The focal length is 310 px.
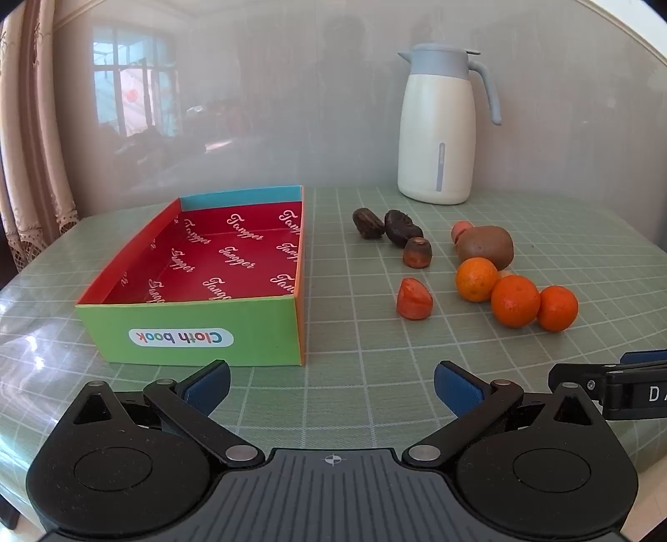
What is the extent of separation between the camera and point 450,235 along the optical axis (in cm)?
37.6

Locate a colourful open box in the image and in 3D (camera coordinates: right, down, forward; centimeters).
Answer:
(196, 329), at (-8.4, 2.6, 17.9)

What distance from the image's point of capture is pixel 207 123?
502mm

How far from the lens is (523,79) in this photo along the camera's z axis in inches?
17.28

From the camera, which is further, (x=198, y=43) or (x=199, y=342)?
(x=198, y=43)

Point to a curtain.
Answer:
[29, 146]

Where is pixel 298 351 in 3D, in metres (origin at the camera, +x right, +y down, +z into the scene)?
(-0.022, 0.040, 0.195)

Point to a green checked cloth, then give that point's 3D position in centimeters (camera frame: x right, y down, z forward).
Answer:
[354, 355], at (1.5, 4.6, 21.3)

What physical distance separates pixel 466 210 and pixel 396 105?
0.777 ft

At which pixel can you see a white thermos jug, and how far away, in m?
(438, 129), 0.405 m

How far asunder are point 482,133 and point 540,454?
0.625 meters

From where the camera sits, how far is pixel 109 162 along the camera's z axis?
0.518 metres

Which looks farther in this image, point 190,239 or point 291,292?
point 190,239

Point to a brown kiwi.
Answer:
(486,246)

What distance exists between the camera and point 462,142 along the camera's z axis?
414mm

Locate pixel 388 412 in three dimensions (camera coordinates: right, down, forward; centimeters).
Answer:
(3.2, 7.3, 17.1)

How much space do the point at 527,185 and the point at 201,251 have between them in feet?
2.136

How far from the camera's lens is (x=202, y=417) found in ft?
0.238

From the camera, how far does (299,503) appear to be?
46 millimetres

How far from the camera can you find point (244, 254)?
336 millimetres

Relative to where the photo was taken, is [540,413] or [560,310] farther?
[560,310]

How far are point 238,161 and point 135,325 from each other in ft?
1.519
